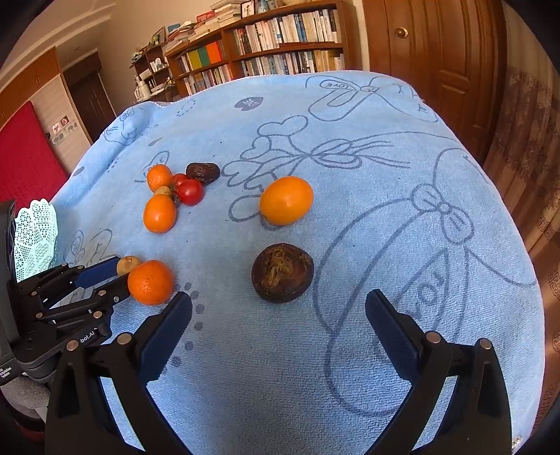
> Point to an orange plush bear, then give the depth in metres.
I can't answer that: there isn't an orange plush bear in the photo.
> Find a dark brown wrinkled round fruit. Give the pixel, then the depth in metres.
(282,273), 0.129 m
